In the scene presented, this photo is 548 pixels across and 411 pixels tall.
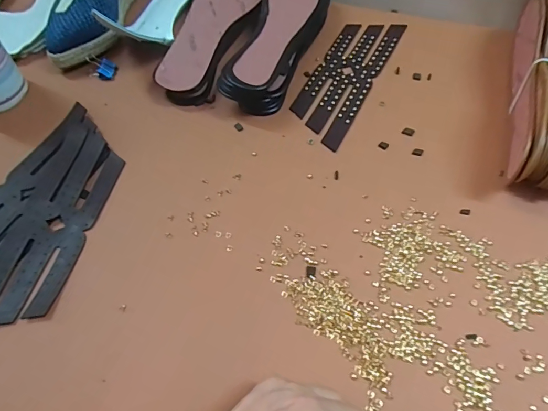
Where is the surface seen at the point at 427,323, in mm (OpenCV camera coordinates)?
(122, 93, 322)

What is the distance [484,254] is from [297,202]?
0.550 ft

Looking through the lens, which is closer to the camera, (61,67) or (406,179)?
(406,179)

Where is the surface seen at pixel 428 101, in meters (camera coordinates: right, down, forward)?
(0.169, -0.113, 0.444)

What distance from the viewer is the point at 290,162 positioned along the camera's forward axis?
15.94 inches

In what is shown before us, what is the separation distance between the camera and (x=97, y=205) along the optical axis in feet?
1.232

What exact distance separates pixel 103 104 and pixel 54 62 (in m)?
0.074

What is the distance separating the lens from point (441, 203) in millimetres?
379

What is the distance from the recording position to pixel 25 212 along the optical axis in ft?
1.192

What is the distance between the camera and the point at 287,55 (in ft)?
1.400

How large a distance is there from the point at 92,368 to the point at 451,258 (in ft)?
1.004

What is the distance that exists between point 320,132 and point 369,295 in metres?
0.177

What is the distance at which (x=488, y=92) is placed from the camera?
44.5 centimetres

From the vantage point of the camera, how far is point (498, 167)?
39.7 centimetres

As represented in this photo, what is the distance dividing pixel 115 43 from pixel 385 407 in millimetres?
484

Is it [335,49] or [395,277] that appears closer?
[395,277]

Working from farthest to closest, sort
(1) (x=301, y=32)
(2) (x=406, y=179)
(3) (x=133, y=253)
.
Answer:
(1) (x=301, y=32) → (2) (x=406, y=179) → (3) (x=133, y=253)

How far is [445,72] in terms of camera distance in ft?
1.528

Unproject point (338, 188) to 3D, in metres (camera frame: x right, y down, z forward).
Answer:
(0.062, -0.016, 0.388)

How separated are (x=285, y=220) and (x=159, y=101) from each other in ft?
0.661

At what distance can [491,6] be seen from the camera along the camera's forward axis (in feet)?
1.623

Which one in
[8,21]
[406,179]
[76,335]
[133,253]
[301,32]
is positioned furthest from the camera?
[8,21]

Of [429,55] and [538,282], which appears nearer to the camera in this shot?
[538,282]
